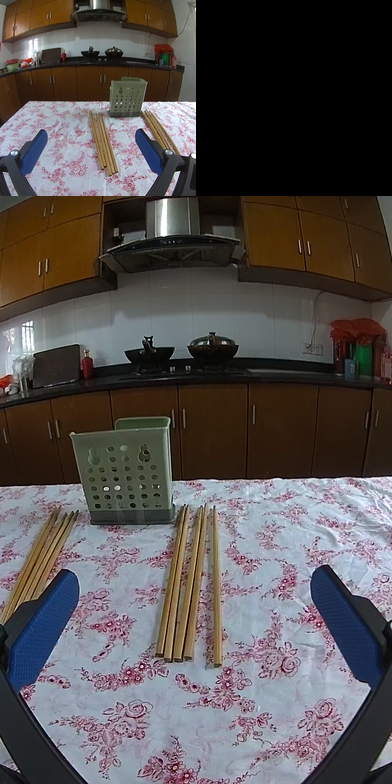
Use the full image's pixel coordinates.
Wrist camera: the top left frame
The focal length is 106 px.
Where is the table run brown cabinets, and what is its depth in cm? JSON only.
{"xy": [89, 83], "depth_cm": 152.6}
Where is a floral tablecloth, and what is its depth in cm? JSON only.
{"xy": [57, 126], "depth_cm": 34.2}
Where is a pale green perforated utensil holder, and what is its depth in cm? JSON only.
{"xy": [127, 97], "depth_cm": 36.2}
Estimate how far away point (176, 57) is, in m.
1.340
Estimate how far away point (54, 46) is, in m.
1.812
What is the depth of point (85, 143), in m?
0.276
